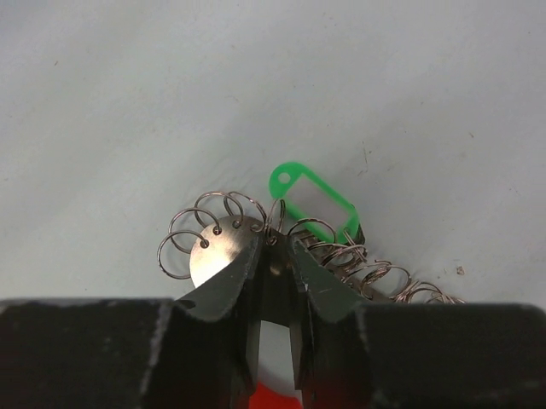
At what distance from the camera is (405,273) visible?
0.515ft

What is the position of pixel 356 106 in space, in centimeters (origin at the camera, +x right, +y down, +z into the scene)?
(4.0, -5.1, 16.9)

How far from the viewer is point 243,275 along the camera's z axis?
99mm

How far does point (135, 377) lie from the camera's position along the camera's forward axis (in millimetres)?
30

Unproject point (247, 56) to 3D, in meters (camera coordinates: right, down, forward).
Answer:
(-0.015, -0.078, 0.173)

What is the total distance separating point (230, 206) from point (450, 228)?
0.349 ft

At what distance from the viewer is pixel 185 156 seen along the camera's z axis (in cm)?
16.5

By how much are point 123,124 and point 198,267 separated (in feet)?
0.269

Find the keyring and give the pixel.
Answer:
(217, 247)

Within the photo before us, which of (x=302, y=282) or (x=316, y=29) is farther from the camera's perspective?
(x=316, y=29)

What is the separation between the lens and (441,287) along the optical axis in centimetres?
15.6

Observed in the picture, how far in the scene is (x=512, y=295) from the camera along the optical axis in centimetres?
15.5

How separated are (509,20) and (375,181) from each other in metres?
0.116

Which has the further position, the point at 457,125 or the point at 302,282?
the point at 457,125

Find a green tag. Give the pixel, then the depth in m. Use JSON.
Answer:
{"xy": [312, 200], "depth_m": 0.162}

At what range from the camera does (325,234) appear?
0.517 feet

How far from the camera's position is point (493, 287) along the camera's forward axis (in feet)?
0.511

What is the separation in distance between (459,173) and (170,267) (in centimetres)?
14.8

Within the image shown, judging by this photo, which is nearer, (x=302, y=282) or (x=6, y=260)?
(x=302, y=282)
